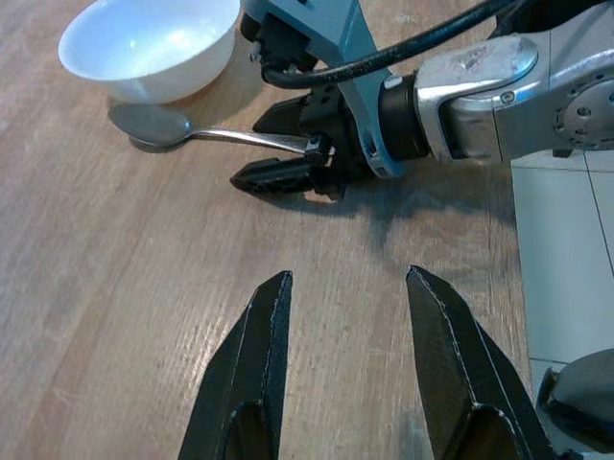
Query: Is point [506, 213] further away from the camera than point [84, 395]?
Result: yes
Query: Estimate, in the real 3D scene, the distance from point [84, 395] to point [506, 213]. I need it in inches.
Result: 10.1
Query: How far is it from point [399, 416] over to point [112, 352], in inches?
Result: 6.1
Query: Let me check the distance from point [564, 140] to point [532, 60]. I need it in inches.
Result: 1.6
